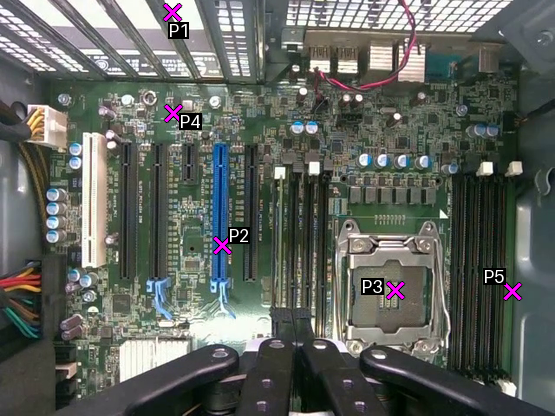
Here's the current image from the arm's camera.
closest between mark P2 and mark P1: mark P1
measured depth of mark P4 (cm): 22.9
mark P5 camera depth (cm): 23.9
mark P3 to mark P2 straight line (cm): 12.1
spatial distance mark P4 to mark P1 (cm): 8.8
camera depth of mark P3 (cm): 23.4
